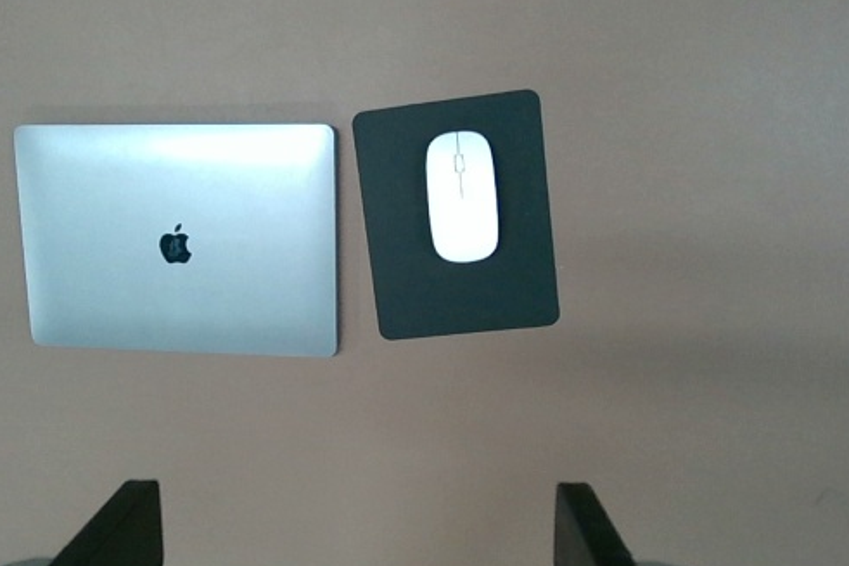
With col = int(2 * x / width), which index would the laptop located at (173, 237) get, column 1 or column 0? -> Column 0
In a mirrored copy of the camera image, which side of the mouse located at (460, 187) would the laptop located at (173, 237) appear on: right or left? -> Right
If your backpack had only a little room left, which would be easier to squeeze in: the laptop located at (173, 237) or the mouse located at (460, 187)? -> The mouse
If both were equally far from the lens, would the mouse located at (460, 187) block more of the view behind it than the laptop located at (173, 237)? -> No
